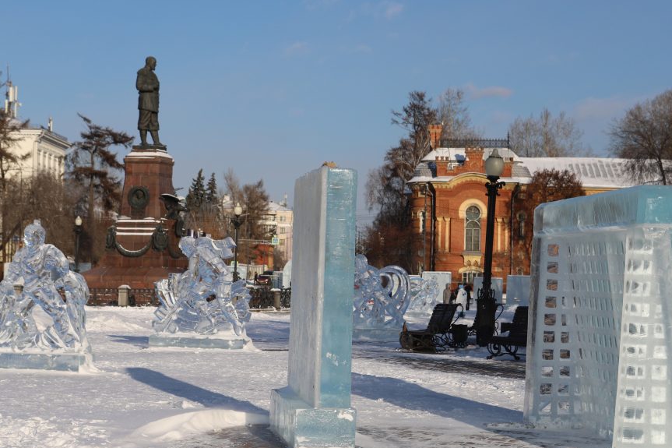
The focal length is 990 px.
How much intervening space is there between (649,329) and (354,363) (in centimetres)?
847

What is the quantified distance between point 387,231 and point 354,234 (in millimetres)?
54887

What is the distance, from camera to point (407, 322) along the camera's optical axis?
2902 centimetres

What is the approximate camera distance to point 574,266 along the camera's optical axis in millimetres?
9237

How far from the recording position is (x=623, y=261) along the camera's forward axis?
7.94m

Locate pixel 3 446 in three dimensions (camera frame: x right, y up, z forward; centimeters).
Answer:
(-255, -170, 757)

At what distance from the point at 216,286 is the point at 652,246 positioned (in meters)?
10.5

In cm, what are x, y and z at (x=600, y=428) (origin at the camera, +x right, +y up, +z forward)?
(237, -183, 892)

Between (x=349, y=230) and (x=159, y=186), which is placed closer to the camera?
(x=349, y=230)

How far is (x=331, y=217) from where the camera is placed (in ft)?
25.8

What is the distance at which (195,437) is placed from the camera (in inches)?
328

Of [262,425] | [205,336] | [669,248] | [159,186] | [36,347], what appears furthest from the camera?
[159,186]

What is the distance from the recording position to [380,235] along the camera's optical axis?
6385cm

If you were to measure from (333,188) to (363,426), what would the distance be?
100 inches

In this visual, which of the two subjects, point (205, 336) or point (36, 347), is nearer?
point (36, 347)

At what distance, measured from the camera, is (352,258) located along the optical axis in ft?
26.0

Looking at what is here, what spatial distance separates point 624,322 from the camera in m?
7.47

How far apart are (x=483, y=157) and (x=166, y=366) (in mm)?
50825

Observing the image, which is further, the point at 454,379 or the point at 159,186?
the point at 159,186

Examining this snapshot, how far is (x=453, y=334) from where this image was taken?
1969 cm

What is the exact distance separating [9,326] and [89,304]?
1703cm

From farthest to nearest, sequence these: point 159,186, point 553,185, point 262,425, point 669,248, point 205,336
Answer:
point 553,185 > point 159,186 > point 205,336 > point 262,425 > point 669,248

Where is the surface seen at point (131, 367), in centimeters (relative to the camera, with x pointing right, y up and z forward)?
(-287, -201, 1387)
